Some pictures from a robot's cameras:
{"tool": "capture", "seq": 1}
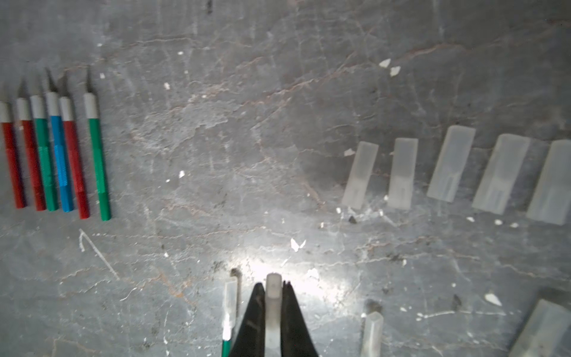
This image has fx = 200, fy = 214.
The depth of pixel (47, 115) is 21.0 cm.
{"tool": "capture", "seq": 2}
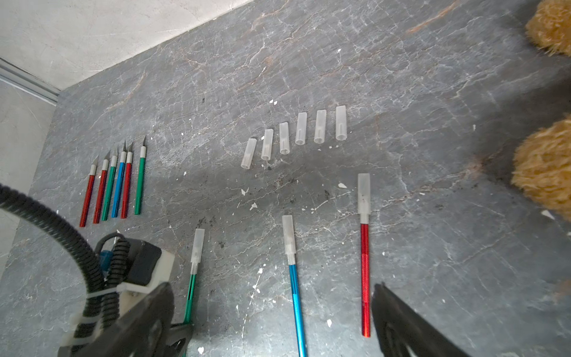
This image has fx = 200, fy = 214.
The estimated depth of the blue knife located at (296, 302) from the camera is 20.7 cm.
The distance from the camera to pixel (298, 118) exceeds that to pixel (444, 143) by 6.6 cm.
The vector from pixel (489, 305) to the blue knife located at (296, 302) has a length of 16.0 cm.
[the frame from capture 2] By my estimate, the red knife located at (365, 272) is 19.6 cm from the camera.
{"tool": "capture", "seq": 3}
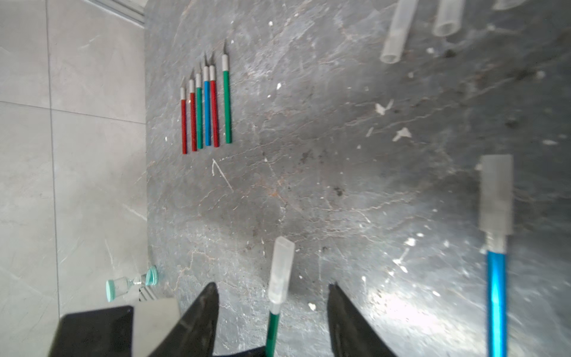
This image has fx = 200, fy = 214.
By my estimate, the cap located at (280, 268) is 22.8 cm from the camera.
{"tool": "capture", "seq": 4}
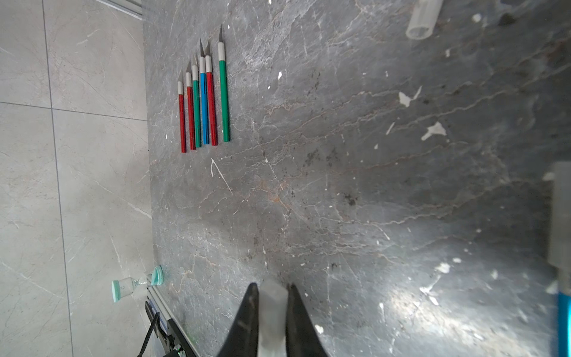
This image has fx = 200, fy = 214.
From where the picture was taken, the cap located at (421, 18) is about 11.4 cm away.
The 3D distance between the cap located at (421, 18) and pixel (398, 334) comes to 18.2 cm.
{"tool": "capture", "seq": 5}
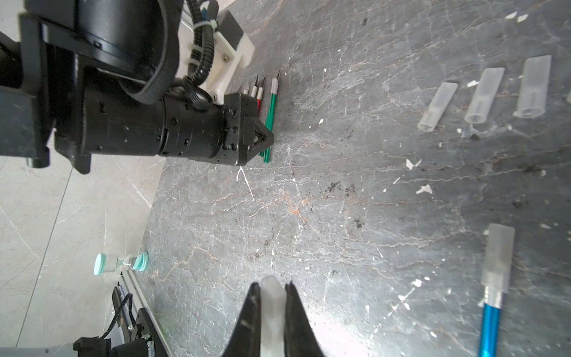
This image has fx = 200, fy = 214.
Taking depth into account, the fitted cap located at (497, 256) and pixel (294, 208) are 17.5 cm apart.
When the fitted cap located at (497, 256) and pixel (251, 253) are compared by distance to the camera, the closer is the fitted cap located at (497, 256).
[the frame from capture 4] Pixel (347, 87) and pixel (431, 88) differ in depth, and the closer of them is pixel (431, 88).
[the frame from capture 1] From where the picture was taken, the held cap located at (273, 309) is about 8.3 cm away.
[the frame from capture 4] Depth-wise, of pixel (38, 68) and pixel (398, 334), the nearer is pixel (398, 334).
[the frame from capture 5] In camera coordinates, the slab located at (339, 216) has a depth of 21.5 cm.
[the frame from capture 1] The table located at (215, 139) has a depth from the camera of 16.2 cm.
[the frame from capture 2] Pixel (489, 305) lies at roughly 16.3 cm from the camera.
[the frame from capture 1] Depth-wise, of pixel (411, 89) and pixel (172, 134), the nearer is pixel (411, 89).
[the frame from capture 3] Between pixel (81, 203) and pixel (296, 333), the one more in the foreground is pixel (296, 333).
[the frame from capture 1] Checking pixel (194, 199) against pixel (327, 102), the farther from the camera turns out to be pixel (194, 199).
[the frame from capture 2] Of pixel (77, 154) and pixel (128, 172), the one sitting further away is pixel (77, 154).
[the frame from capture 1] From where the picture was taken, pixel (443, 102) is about 11.9 cm away.
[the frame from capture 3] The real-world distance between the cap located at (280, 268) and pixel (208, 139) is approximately 20.9 cm.
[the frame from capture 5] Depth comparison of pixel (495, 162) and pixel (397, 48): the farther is pixel (397, 48).
